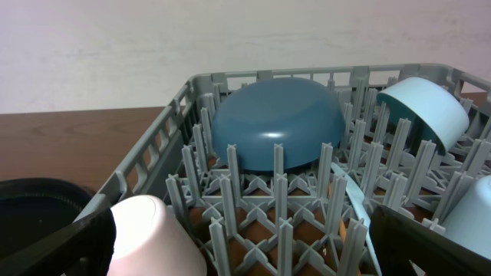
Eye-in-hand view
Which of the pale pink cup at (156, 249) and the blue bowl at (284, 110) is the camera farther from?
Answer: The more distant is the blue bowl.
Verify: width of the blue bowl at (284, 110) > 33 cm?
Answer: no
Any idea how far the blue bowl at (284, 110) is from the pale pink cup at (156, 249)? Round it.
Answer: Close to 22 cm.
